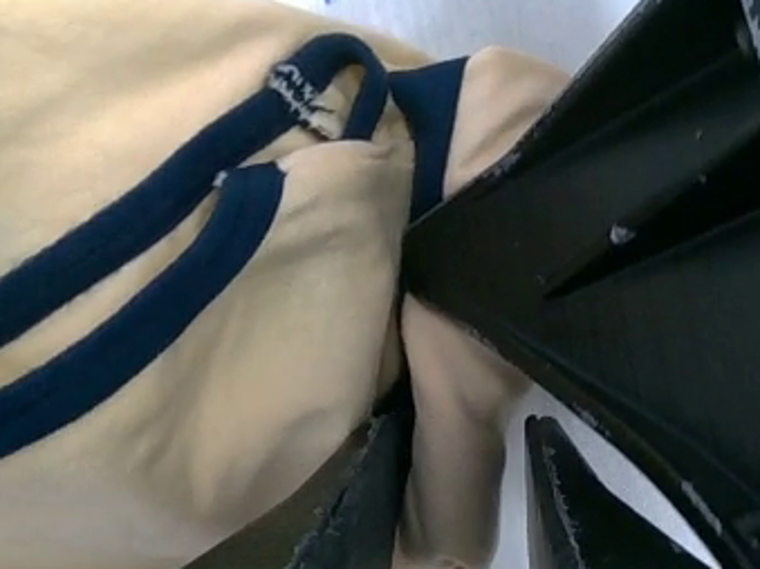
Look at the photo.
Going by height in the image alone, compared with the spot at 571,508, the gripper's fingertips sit higher.
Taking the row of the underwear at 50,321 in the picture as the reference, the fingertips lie below it.
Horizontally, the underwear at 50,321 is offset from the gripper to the left.
